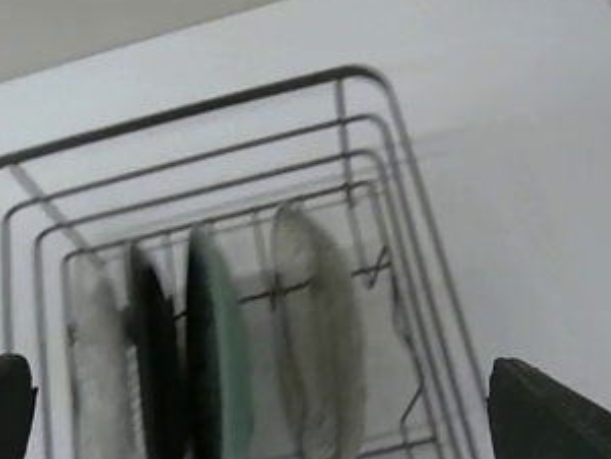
Looking through the camera, pixel x=551, y=244 is about 19.7 in away.
The depth at pixel x=573, y=309 is 18.9 in.
Comparing how far pixel x=248, y=35 and pixel x=277, y=281 are from the camera, the farther is pixel x=248, y=35.
A straight line from pixel x=536, y=53 to pixel x=277, y=281 would be 9.6 in long.
Looking through the camera, pixel x=39, y=126 is about 23.8 in away.
The z-distance from the camera to pixel x=536, y=53 is 22.2 in.
The straight-line distance between pixel x=248, y=35 and pixel x=39, y=126 is 6.8 in.
Measured in 3D, the distance from pixel x=551, y=244 to pixel x=72, y=82 is 14.7 in.
